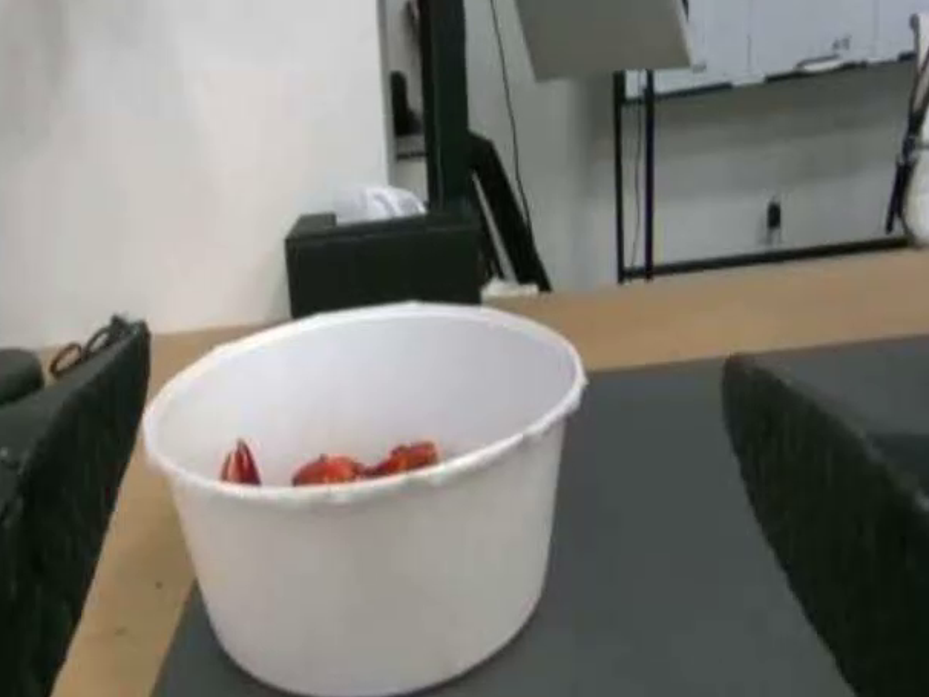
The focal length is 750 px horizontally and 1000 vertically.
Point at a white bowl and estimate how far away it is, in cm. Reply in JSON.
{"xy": [368, 589], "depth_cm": 31.6}
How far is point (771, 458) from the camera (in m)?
0.109
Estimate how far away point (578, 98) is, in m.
2.980
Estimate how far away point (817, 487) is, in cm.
9.9
